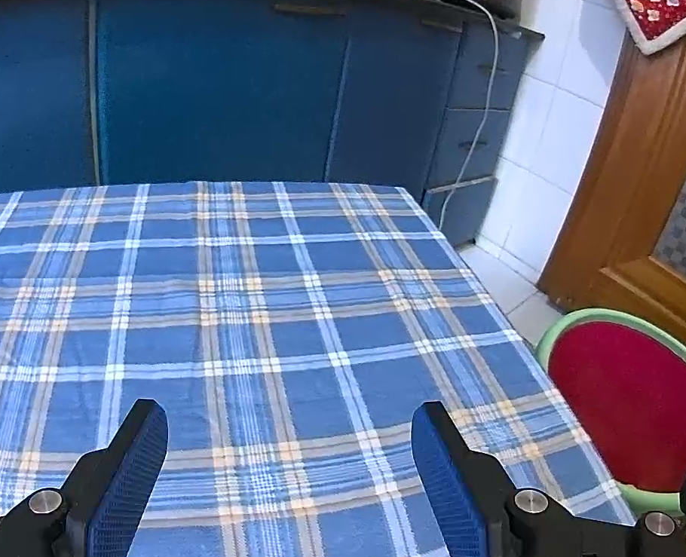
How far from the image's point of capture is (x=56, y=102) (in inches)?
20.18

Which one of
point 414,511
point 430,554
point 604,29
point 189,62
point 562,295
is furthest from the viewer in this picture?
point 562,295

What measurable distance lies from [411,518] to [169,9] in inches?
26.26

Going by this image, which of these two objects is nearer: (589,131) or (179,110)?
(179,110)

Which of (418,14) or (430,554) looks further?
(418,14)

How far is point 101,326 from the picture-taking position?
0.30 metres

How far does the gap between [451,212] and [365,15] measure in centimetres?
74.1

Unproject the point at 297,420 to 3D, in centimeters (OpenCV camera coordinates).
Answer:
(-2.6, 8.5, 27.0)

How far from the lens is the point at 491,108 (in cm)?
126.2

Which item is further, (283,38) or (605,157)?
(605,157)

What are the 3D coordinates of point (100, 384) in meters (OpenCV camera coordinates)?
(-0.152, 0.067, 0.260)

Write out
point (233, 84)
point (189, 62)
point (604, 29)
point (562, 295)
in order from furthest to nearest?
1. point (562, 295)
2. point (604, 29)
3. point (233, 84)
4. point (189, 62)

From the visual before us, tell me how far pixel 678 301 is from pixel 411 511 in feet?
4.21

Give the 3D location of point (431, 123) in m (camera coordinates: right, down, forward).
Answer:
(0.227, -0.387, 1.109)

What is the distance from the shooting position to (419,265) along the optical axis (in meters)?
0.43

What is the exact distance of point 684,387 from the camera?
421 millimetres

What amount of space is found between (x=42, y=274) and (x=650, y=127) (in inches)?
53.04

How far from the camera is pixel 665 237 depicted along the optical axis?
109.1cm

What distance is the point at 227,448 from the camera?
24.5 cm

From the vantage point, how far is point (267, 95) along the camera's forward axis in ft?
2.47

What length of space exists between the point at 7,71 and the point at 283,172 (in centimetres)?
54.0

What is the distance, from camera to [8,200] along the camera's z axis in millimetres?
411

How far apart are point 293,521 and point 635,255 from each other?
1311mm
